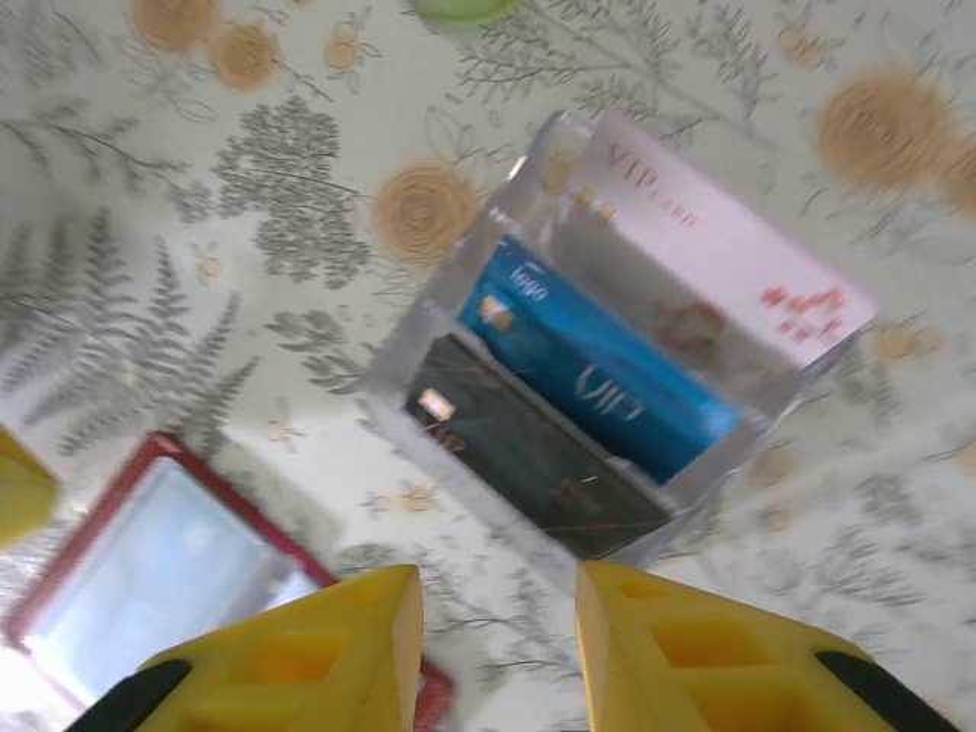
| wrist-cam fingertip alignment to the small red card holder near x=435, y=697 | Left by 0.021 metres and down by 0.129 metres. |
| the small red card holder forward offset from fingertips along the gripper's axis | 0.075 metres. |
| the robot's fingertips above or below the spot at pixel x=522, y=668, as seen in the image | Above. |
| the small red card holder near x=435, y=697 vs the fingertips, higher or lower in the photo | Lower. |
